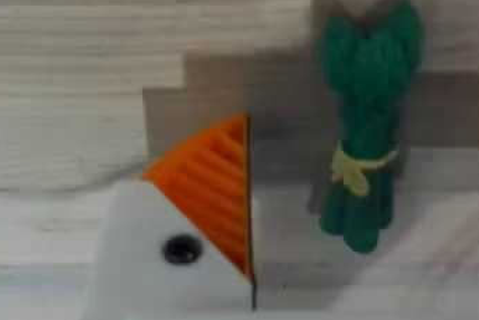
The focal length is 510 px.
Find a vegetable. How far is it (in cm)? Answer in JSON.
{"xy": [366, 119], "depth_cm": 18.3}
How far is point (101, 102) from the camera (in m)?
0.196
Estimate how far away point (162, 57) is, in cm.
18.8
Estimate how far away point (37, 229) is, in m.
0.224
